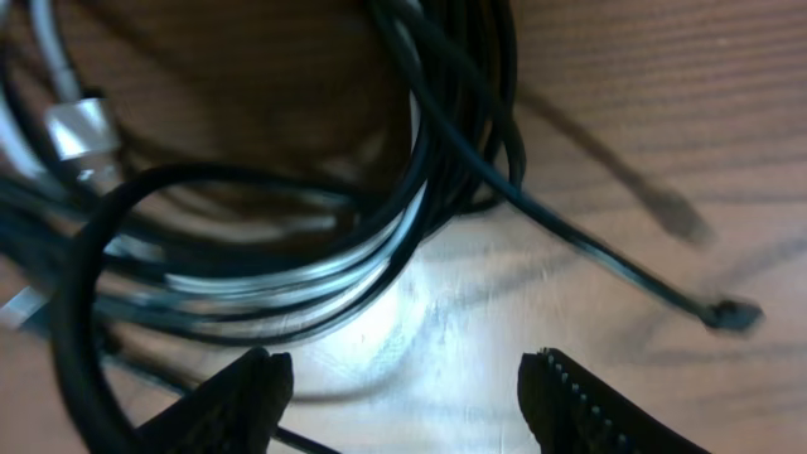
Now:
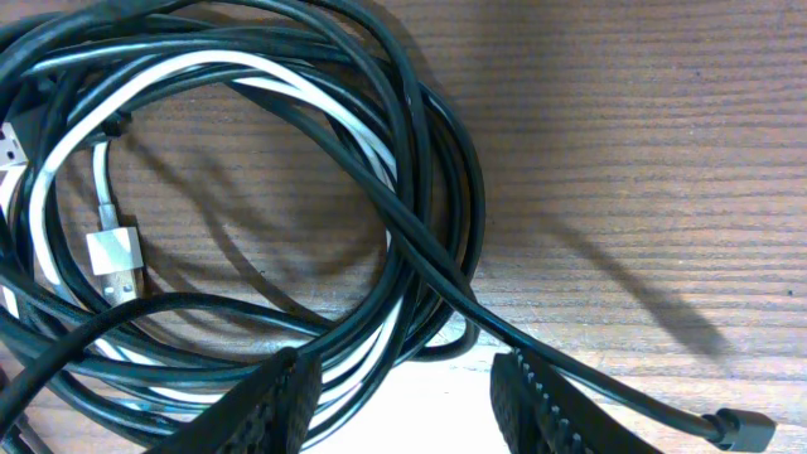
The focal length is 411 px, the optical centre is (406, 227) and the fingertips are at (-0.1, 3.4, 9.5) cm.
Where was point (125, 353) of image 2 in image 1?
[123, 247]
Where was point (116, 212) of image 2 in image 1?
[77, 79]
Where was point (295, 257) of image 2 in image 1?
[293, 130]
